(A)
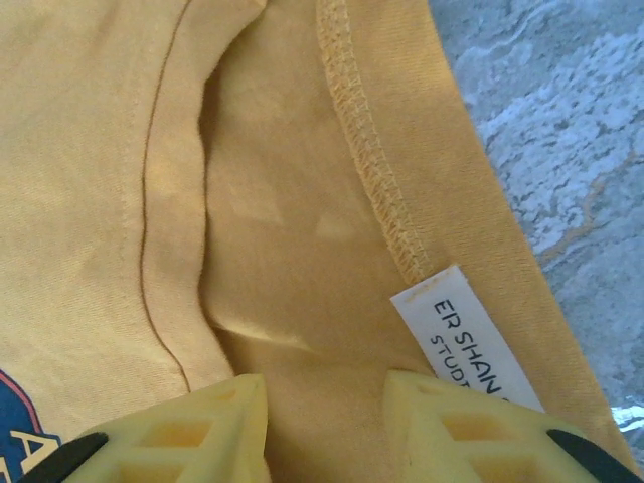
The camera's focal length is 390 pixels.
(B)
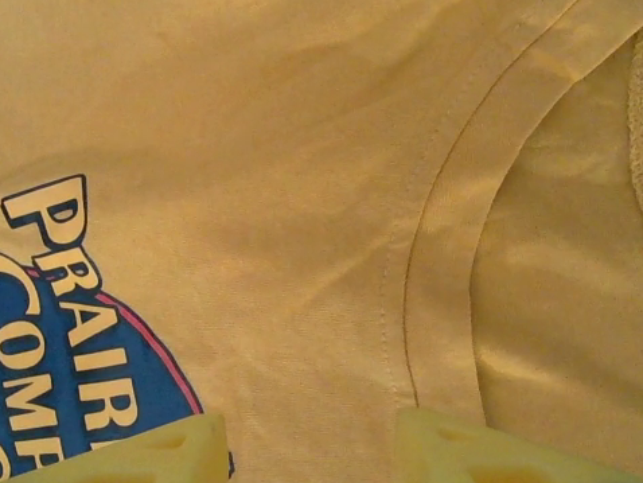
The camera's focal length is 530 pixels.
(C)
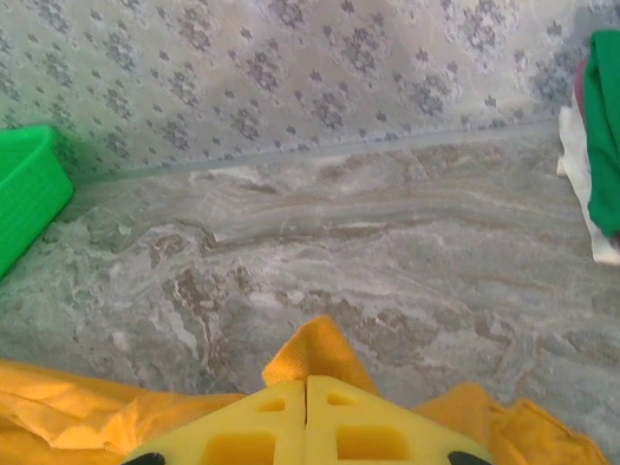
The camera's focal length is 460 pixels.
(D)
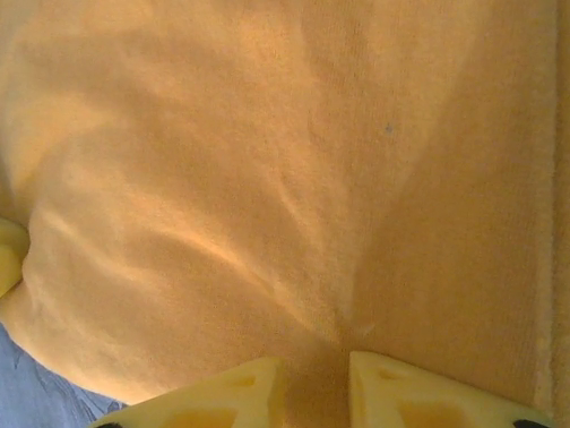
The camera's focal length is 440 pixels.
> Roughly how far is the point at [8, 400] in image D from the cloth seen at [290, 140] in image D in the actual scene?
252 mm
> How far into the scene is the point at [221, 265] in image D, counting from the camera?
110 mm
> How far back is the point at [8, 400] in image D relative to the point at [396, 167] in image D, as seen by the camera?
172 mm
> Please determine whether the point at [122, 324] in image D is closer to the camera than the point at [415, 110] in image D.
no
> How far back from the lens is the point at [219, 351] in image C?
402 mm
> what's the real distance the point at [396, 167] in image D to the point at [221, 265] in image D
50 mm
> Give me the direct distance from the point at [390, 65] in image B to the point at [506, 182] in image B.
45 mm
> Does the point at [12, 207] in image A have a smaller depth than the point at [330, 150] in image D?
no
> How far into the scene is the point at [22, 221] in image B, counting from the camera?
178 mm
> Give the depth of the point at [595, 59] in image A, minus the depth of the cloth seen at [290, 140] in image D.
-24 mm
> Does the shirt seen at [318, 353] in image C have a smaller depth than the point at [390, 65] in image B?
yes
